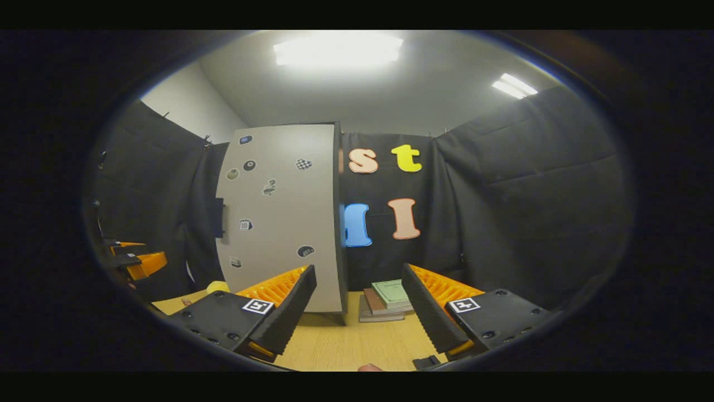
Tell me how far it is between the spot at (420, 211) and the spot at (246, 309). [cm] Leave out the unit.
101.2
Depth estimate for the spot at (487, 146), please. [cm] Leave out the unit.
66.2
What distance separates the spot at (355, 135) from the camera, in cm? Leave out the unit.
105.5
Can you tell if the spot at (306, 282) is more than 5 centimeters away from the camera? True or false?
True
